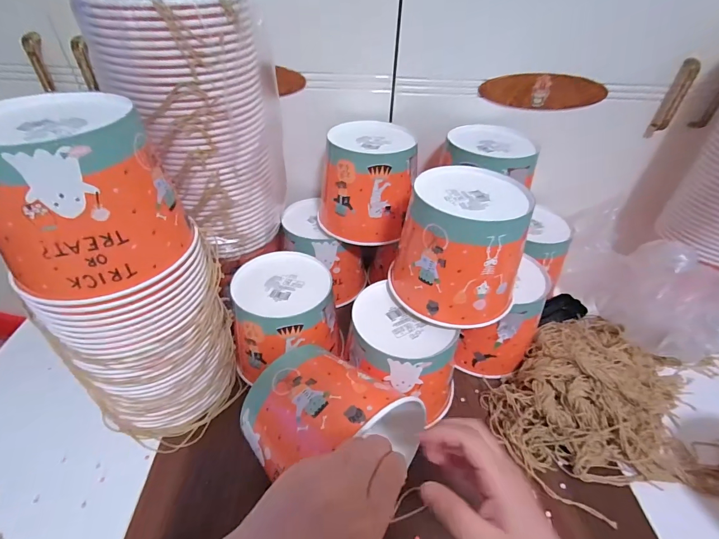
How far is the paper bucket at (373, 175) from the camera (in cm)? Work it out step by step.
Endpoints: (367, 120), (367, 246)
Physical span: about 19.4 cm
Span in the image = 246 - 120 = 126 px
Focal length: about 360 px
Distance from the camera = focal length * physical span / span in the image = 360 * 19.4 / 126 = 55.4 cm
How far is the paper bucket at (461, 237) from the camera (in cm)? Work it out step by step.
Endpoints: (478, 168), (441, 326)
Physical span: about 19.8 cm
Span in the image = sqrt((478 - 441)^2 + (326 - 168)^2) = 162 px
Distance from the camera = focal length * physical span / span in the image = 360 * 19.8 / 162 = 44.0 cm
